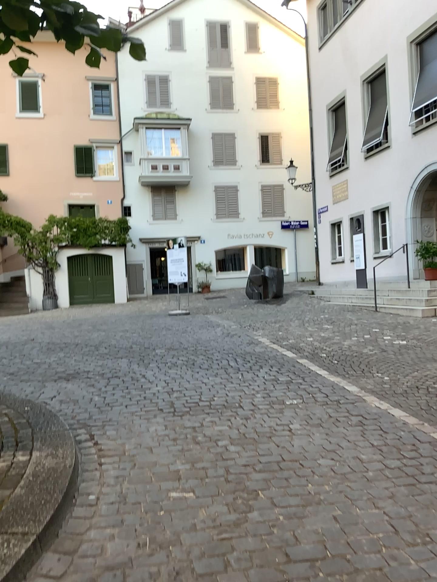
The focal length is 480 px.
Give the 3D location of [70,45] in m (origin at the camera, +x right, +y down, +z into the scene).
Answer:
(-0.92, -1.50, 3.04)

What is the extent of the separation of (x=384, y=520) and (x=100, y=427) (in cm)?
231

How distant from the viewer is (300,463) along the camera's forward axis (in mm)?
3254

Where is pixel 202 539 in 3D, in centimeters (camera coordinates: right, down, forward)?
(-7, 124, 236)

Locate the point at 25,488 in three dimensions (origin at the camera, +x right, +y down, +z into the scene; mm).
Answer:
(-1055, 1120, 2652)

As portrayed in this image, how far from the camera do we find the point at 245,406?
4.52m

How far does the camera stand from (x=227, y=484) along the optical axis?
2932 millimetres

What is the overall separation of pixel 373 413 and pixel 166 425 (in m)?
1.85

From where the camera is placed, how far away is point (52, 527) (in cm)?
238

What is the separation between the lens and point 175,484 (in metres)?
2.92

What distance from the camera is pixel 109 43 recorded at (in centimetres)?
325

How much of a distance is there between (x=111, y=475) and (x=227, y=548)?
1030 mm

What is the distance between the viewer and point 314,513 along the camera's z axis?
8.54 feet

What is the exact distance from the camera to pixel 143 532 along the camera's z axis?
240 centimetres

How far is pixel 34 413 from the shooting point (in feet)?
13.2
